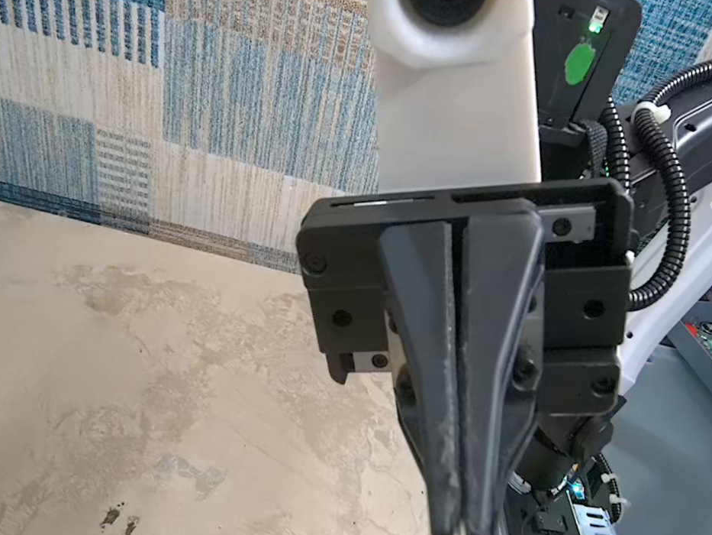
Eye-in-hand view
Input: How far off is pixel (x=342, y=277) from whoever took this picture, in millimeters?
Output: Approx. 159 millimeters
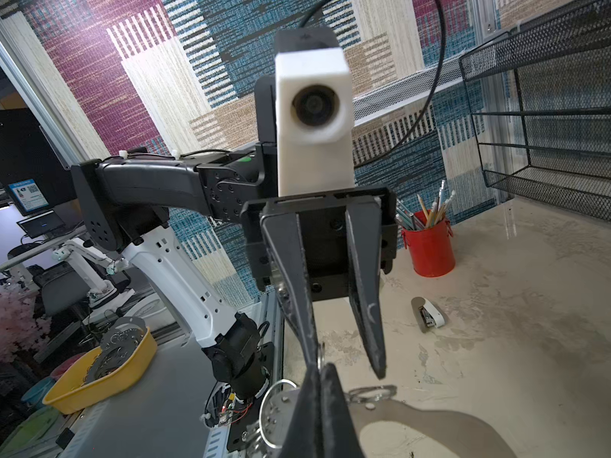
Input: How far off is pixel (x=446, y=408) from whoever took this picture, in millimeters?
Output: Approx. 341 millimeters
